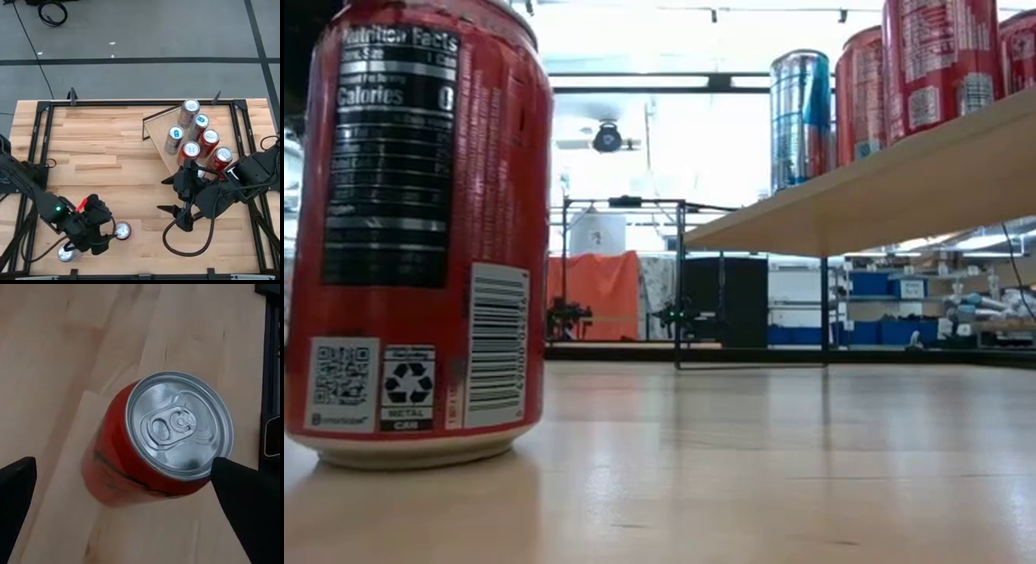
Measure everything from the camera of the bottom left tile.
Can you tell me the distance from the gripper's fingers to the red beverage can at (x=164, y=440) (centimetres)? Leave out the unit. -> 2.2
